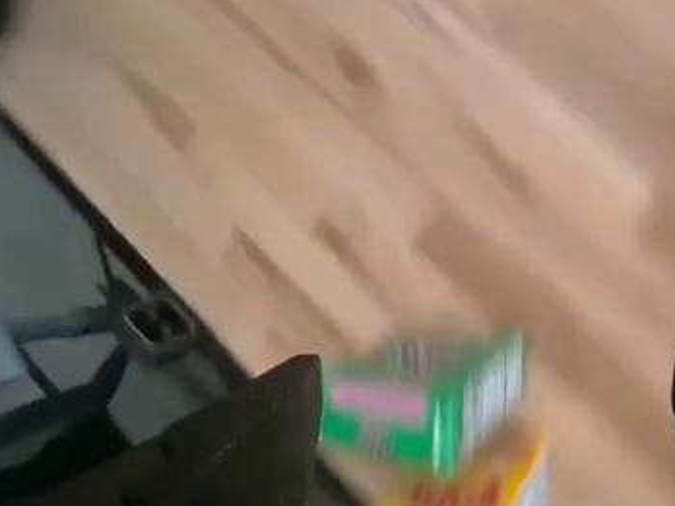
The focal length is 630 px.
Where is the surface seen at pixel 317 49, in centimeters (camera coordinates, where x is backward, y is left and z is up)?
(-43.6, 1.2, 13.7)

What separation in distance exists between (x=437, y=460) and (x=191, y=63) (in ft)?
1.178

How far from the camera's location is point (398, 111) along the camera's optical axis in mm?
408

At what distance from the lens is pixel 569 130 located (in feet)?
1.133

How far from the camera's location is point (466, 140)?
38.3 centimetres

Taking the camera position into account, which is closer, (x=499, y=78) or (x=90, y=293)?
(x=499, y=78)

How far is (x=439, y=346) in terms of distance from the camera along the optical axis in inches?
16.29

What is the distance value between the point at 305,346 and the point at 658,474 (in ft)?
0.868

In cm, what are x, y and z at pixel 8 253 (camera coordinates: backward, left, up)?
(-69.9, 32.8, -0.1)

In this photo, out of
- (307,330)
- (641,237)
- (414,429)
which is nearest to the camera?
(414,429)

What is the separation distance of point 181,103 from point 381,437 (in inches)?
12.93

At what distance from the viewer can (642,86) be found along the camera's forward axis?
1.042 ft

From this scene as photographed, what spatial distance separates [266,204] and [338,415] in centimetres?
21.3

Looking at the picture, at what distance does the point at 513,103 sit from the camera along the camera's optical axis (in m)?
0.362

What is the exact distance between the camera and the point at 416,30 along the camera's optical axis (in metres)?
0.391

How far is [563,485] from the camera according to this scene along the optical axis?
1.261ft

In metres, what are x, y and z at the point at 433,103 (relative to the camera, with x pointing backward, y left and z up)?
(-0.392, -0.061, 0.093)

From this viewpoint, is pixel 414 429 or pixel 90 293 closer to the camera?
pixel 414 429

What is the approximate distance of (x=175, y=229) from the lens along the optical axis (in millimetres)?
550

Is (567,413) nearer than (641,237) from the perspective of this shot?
No

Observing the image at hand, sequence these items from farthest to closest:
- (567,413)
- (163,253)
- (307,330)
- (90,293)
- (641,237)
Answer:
(90,293)
(163,253)
(307,330)
(567,413)
(641,237)

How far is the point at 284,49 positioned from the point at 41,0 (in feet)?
0.876

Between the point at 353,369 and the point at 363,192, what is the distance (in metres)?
0.144
